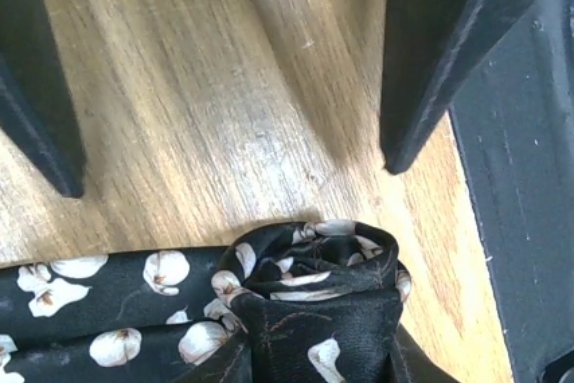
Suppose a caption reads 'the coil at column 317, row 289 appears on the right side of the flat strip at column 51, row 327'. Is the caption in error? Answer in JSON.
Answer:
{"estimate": "no"}
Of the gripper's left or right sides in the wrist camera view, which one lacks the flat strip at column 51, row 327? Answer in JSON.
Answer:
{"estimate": "right"}
